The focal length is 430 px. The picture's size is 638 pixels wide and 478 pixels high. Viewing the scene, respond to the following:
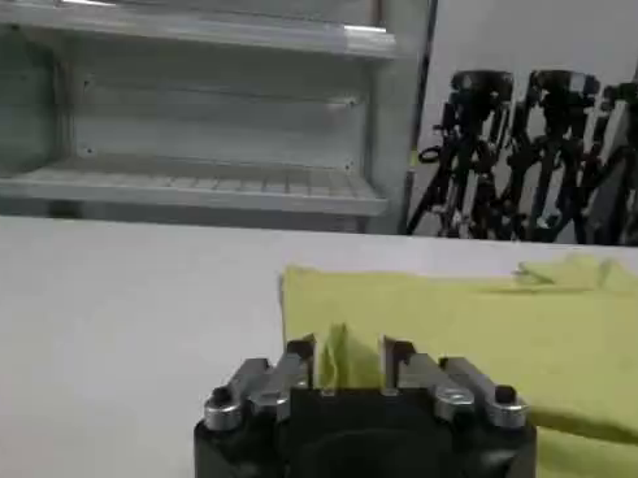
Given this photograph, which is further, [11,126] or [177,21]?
[11,126]

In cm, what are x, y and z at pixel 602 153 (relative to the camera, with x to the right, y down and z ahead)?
(93.6, -28.1, 139.7)

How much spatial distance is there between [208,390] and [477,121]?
106.3cm

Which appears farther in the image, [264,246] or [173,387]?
[264,246]

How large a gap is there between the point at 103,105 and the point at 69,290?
1093 mm

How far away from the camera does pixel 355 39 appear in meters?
0.956

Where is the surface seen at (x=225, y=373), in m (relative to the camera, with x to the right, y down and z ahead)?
(-0.062, 0.090, 0.285)

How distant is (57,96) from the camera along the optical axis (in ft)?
4.077

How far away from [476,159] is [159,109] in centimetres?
93.4

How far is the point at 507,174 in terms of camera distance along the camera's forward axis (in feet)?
4.007

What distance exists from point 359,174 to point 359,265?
0.868 meters

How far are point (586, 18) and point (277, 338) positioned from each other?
1.806 metres

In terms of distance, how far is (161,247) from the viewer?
49.2 centimetres

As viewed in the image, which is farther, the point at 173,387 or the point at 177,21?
the point at 177,21

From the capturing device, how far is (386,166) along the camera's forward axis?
3.554 ft

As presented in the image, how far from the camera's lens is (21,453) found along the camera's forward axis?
0.213 meters

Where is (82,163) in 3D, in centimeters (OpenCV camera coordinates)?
(-65.8, -21.1, 119.9)

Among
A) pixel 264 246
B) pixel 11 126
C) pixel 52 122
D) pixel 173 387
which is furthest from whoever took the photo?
pixel 52 122

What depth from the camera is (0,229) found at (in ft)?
1.648

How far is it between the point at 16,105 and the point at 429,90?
1.260 metres

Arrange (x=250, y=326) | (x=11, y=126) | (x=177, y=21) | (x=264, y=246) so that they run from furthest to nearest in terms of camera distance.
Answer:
1. (x=11, y=126)
2. (x=177, y=21)
3. (x=264, y=246)
4. (x=250, y=326)

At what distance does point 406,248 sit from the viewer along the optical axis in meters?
0.553

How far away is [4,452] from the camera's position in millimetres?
213
